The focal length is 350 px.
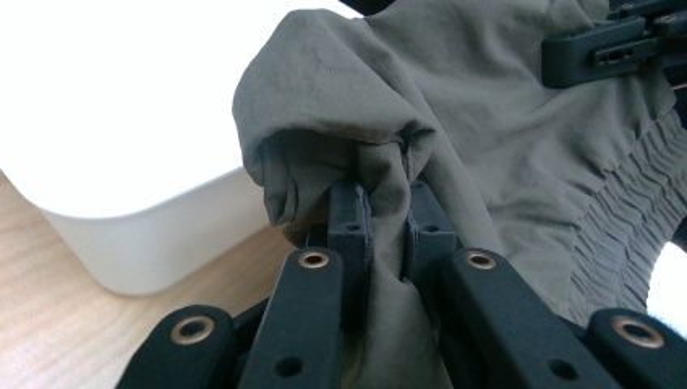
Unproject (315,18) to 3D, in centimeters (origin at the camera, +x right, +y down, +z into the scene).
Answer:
(-0.8, -5.0, 10.0)

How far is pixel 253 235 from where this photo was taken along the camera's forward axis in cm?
25.4

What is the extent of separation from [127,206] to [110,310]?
9.6cm

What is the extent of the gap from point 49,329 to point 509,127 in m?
0.264

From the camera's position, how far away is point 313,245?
3.49 inches

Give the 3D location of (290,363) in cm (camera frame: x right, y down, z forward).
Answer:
(-0.7, 2.4, 5.0)

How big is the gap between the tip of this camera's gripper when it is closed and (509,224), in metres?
0.082

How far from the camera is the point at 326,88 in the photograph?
9.2 centimetres

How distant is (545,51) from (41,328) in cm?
29.8

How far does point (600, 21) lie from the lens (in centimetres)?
16.9

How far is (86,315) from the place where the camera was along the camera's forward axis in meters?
0.199

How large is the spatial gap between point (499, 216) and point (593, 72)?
0.082 meters

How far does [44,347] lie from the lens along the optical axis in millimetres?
184

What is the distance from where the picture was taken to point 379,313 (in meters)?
0.076

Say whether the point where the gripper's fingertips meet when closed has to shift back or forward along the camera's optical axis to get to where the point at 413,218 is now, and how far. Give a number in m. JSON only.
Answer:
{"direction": "back", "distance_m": 0.029}

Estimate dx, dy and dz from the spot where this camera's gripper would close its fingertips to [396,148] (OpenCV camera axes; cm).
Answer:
(0.4, -1.9, -1.9)

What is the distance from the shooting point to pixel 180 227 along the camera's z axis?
0.176 meters

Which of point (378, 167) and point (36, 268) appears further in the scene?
point (36, 268)

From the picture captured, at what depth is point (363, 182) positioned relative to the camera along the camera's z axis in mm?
99

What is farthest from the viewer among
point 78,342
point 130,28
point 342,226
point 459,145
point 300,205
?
point 130,28

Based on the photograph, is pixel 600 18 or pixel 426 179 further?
pixel 600 18

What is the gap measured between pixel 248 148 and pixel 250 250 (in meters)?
0.164

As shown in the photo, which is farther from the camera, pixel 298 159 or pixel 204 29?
pixel 204 29

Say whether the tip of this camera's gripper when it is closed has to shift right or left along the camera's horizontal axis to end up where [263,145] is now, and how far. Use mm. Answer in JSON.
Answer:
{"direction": "left", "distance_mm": 33}

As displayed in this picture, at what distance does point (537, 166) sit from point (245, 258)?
0.186 m

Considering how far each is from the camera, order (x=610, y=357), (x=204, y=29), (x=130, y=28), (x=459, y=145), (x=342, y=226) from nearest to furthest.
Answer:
(x=610, y=357), (x=342, y=226), (x=459, y=145), (x=130, y=28), (x=204, y=29)

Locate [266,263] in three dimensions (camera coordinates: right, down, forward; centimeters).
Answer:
(-5.2, 4.8, 24.3)
